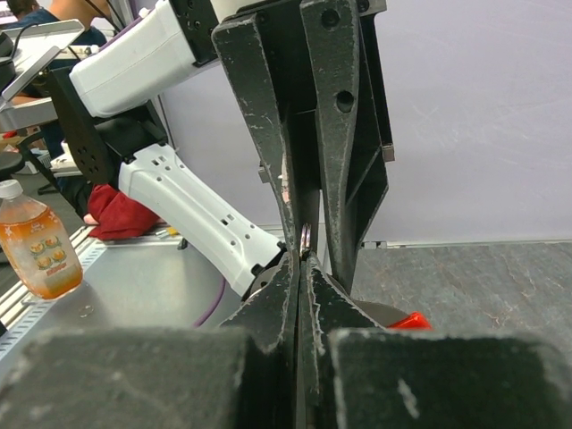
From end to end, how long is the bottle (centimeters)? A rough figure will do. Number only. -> 20
